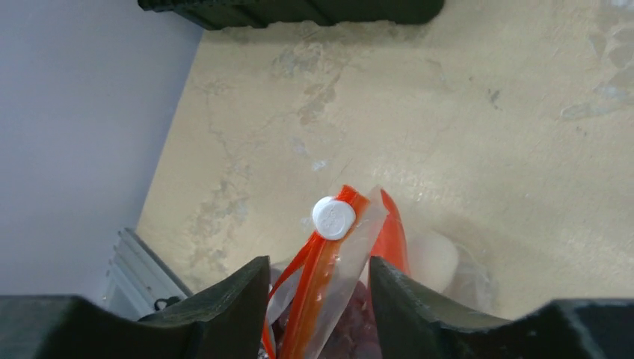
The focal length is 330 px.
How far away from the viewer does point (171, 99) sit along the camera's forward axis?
56.3 cm

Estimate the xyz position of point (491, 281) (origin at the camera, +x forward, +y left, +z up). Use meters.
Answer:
(0.272, -0.143, -0.083)

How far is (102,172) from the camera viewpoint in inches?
20.73

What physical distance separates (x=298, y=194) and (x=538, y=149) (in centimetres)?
24.7

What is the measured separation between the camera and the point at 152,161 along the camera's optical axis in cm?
57.9

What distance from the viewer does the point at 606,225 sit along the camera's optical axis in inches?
9.28

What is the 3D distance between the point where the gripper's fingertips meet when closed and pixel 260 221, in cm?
28.8

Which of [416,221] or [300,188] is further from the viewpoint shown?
[300,188]

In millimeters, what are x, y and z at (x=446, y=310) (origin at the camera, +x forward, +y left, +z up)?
(80, -31, -31)

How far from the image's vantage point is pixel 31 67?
41.7cm

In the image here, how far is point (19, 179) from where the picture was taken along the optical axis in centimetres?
45.0

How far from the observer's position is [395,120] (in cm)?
33.7

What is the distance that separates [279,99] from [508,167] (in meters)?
0.283

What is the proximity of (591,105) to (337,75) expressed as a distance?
0.244m

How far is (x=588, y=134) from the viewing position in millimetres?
248

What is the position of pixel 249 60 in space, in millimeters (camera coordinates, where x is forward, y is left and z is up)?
(473, 107, 179)

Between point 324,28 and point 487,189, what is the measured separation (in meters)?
0.273

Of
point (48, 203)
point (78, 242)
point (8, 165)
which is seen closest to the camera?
point (8, 165)

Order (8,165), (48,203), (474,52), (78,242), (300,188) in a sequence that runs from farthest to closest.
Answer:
(78,242), (48,203), (8,165), (300,188), (474,52)

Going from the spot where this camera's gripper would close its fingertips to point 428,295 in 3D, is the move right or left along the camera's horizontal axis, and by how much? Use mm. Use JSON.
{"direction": "right", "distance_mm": 31}

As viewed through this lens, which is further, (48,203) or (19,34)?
(48,203)

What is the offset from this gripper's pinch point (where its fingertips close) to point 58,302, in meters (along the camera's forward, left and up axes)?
(-0.113, 0.025, 0.024)

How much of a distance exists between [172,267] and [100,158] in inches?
8.27

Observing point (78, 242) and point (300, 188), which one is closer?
point (300, 188)

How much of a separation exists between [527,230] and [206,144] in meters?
0.433

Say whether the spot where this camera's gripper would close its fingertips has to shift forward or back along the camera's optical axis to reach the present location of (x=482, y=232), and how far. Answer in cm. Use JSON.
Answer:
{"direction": "forward", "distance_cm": 13.4}

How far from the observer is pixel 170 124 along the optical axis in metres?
0.577
